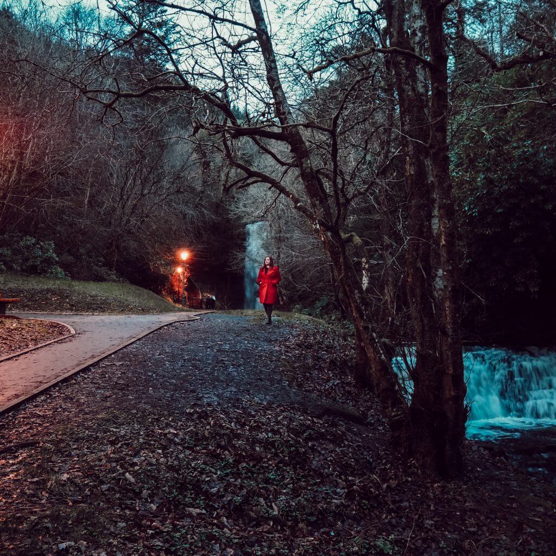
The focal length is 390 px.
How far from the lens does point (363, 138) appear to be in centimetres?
761

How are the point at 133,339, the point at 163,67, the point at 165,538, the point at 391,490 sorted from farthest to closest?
1. the point at 133,339
2. the point at 163,67
3. the point at 391,490
4. the point at 165,538

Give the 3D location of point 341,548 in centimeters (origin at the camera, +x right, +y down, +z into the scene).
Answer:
(59, 250, 365)

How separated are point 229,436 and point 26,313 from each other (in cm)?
1056

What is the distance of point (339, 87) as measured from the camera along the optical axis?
23.7 ft

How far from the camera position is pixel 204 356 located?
8.37m

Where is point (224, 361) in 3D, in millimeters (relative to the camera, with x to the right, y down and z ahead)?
(-1102, 1729, 8117)

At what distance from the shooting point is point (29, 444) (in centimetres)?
398

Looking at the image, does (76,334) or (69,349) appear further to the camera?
(76,334)

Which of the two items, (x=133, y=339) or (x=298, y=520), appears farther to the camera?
(x=133, y=339)

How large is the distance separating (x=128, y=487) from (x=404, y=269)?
4333 millimetres

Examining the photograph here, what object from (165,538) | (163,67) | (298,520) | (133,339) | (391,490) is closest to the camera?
(165,538)

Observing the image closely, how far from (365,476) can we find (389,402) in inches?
51.8

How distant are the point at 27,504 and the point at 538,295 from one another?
13.4 meters

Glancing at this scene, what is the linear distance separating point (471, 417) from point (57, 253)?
19.9m

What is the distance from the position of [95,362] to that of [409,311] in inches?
212

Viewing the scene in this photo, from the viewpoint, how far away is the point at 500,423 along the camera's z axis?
905cm

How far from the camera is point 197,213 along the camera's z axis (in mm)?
25812

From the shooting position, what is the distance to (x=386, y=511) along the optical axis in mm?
4449

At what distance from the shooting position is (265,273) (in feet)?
41.0

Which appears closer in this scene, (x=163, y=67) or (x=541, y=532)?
(x=541, y=532)

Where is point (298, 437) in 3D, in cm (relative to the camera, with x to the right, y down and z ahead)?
(28, 219, 541)

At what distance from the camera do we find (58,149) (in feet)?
55.5
